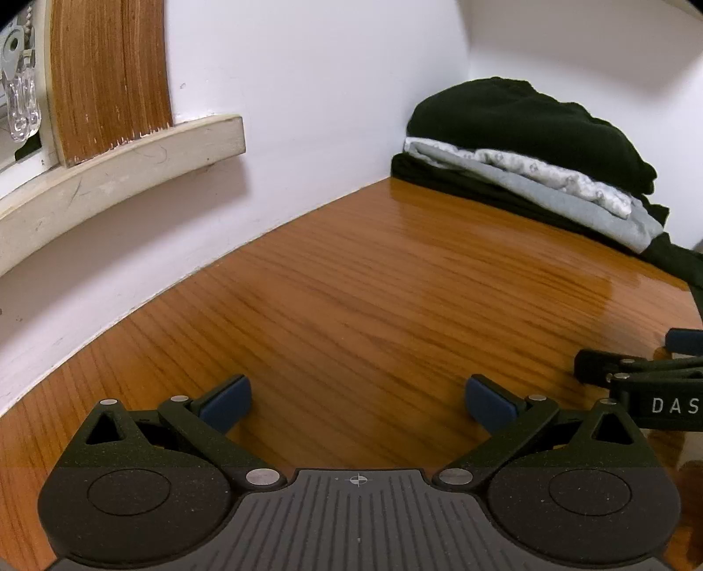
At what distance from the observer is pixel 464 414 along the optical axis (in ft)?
0.480

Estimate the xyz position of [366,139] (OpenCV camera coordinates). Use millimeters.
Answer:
(6, -187, 358)

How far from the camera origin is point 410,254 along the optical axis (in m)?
0.265

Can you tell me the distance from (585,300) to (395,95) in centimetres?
33.2

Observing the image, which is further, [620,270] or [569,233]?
[569,233]

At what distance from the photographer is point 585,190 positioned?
29.3cm

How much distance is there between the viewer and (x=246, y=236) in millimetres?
266

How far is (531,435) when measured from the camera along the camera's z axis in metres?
0.070

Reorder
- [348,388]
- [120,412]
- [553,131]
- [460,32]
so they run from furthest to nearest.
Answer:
[460,32] → [553,131] → [348,388] → [120,412]

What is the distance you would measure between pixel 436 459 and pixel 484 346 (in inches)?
3.34

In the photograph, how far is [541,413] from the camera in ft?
0.262

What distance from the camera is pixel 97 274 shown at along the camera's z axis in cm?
16.5

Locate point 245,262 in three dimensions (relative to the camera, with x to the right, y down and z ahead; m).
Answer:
(-0.092, -0.027, 0.247)

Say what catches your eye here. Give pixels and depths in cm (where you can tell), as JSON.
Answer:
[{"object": "cream ledge", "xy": [123, 162], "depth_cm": 12.8}, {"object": "wooden table", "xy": [351, 298], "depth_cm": 21.9}, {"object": "wooden panel", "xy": [109, 75]}]

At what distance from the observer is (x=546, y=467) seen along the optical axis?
2.17 inches

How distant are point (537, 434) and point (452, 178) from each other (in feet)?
1.187

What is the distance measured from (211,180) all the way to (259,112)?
76 mm

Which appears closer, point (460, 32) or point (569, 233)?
point (569, 233)
